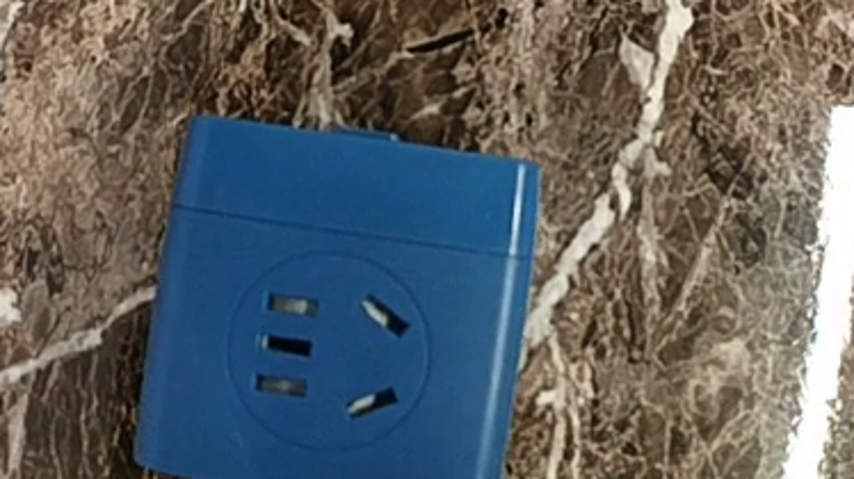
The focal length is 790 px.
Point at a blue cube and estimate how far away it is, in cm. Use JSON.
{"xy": [339, 315], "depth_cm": 11.8}
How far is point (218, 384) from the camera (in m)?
0.117
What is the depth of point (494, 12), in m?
0.190
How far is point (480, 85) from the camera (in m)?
0.186
